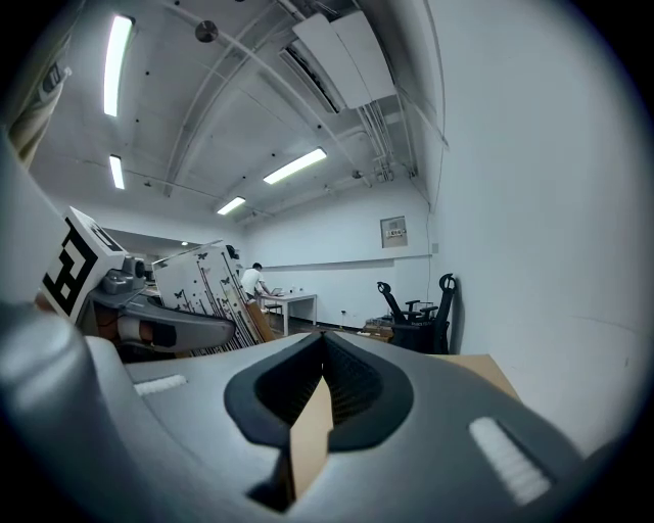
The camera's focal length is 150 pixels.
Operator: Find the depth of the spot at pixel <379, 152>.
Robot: ~2.09 m
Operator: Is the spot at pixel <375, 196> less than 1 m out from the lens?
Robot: No
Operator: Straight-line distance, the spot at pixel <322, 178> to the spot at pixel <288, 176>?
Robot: ~0.71 m
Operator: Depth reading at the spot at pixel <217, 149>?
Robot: ~2.17 m
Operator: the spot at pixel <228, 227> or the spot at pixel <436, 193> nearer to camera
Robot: The spot at pixel <436, 193>
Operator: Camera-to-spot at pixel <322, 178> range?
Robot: ~3.02 m
